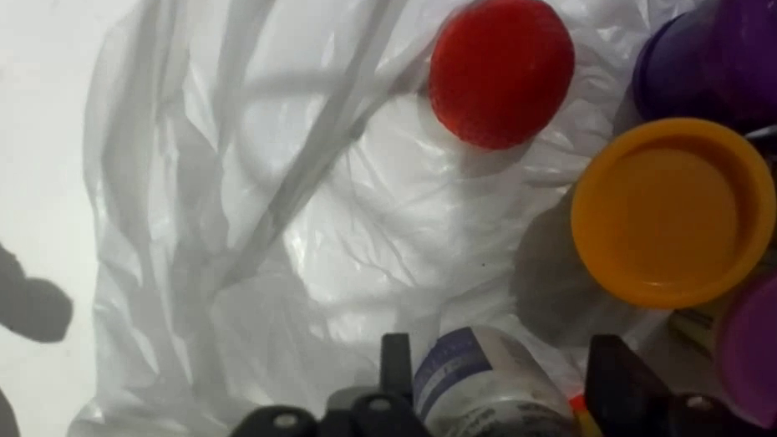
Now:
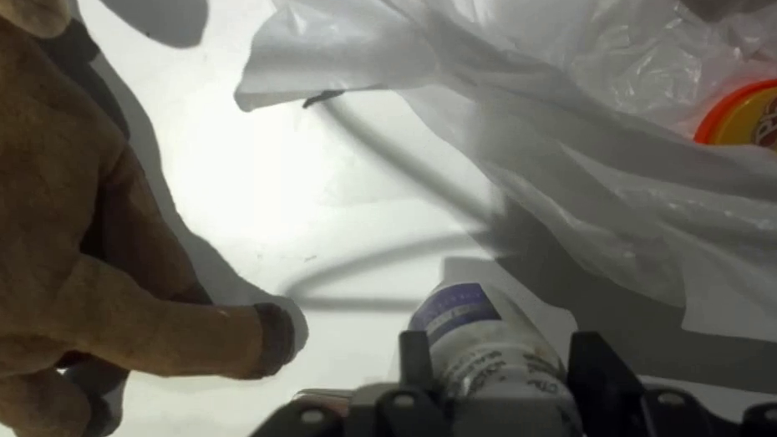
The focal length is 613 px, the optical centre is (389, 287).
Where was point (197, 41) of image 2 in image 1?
[61, 337]
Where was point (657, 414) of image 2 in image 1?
on the gripper
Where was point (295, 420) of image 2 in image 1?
on the gripper
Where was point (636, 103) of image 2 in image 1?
hidden
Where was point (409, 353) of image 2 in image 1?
on the gripper
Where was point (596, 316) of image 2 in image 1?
out of view
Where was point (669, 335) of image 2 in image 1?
out of view
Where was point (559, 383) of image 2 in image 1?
moved
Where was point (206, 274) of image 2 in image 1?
out of view
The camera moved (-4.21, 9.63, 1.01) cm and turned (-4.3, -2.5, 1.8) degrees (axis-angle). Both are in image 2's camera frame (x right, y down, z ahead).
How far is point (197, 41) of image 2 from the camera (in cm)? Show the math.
Same point in image 1: (61, 337)
Lens distortion: small
With the camera's turn undone = (61, 337) rotated by (4.3, 2.5, -1.8) degrees = (97, 300)
Shift in y = 300 - 41 = 259 px
Pixels from centre = 300 - 287 = 13 px
Depth = (focal length · move down - pixels from centre · move ahead) / shift = (613 · 9.63 - 13 · 1.01) / 259 = (5903.19 - 13.13) / 259 = 5890.06 / 259 = 22.7 cm
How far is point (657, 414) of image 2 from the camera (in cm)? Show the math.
Same point in image 1: it moves with the camera, so can't triangulate
Depth by eye ≈ 12.0 cm
